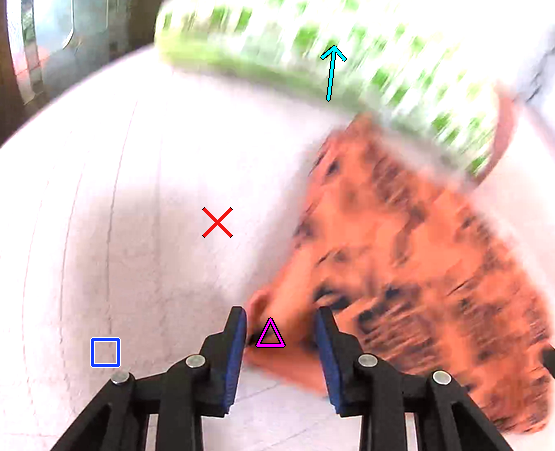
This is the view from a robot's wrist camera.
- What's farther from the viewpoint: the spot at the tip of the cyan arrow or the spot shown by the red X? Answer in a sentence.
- The farther one is the spot at the tip of the cyan arrow.
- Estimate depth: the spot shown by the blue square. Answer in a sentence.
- Its depth is about 9.8 centimeters.
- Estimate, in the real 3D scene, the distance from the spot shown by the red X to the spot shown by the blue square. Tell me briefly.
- Roughly 10.7 centimeters.
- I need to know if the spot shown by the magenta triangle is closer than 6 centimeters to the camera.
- No.
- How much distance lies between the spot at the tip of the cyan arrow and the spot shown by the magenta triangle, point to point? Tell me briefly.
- approx 26.5 centimeters
